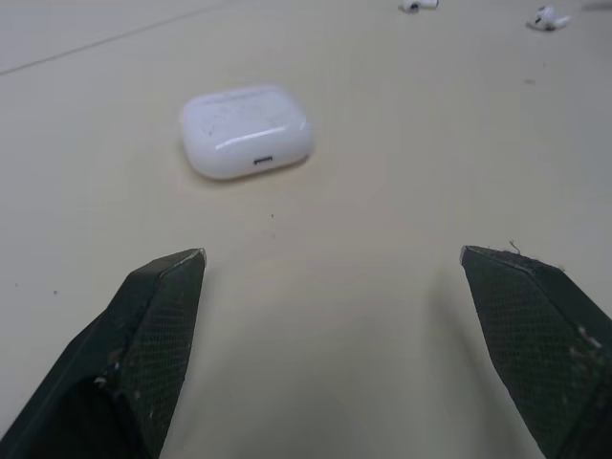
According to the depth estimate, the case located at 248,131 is fourteen centimetres from the camera.
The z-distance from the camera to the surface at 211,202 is fourteen centimetres.
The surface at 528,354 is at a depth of seven centimetres.
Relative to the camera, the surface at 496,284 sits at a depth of eight centimetres.
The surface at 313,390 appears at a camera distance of ten centimetres.
